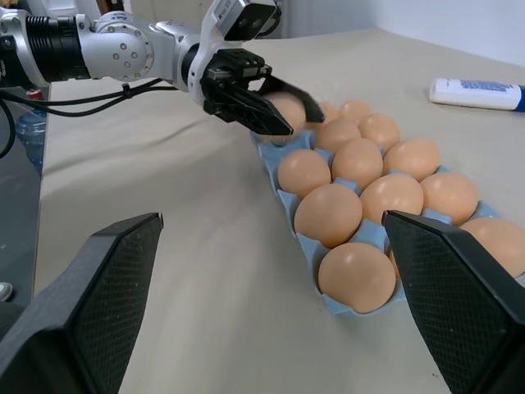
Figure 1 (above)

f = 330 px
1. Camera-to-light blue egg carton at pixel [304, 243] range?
roughly 20.1 centimeters
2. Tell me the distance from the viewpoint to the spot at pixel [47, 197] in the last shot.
roughly 30.2 centimeters
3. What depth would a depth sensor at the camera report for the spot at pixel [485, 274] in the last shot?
roughly 6.3 centimeters
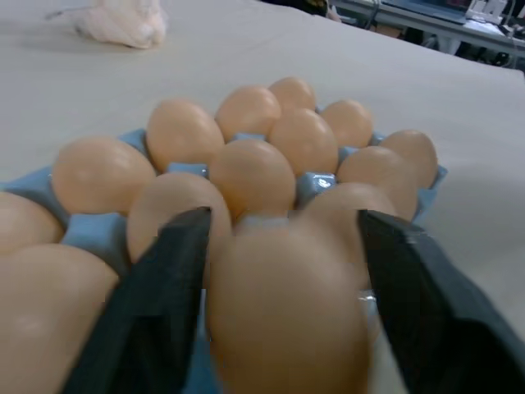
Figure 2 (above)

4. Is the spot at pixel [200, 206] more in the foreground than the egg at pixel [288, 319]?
nope
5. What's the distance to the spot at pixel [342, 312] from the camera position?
roughly 7.9 centimeters
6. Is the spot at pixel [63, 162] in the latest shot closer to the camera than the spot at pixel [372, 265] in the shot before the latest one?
yep
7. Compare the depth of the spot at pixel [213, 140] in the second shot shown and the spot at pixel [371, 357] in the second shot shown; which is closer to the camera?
the spot at pixel [371, 357] in the second shot shown
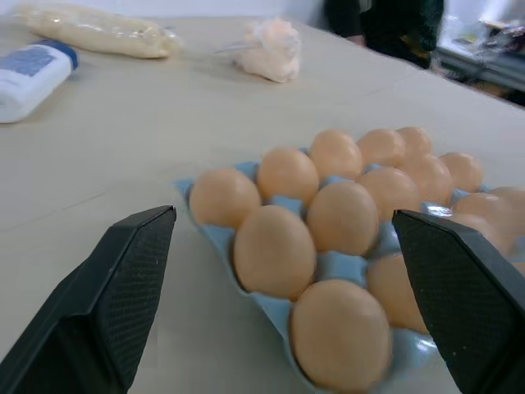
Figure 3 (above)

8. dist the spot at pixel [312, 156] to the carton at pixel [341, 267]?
roughly 8.4 centimeters
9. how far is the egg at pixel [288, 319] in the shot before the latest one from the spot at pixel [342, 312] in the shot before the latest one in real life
roughly 1.4 centimeters
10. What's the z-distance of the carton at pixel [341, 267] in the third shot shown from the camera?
roughly 14.4 centimeters
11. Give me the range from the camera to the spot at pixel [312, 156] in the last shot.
roughly 20.6 centimeters
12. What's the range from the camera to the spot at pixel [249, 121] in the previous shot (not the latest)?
roughly 17.8 centimeters
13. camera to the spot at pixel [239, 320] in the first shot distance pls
roughly 19.5 centimeters
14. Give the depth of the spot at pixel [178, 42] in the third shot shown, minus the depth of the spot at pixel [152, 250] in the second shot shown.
35.7 centimeters
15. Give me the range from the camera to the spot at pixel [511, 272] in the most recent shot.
roughly 6.4 centimeters
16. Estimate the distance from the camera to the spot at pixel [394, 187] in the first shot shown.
roughly 21.9 centimeters
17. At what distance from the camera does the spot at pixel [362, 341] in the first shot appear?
roughly 18.3 centimeters
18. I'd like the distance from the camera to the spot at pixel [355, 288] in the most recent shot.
roughly 12.5 centimeters
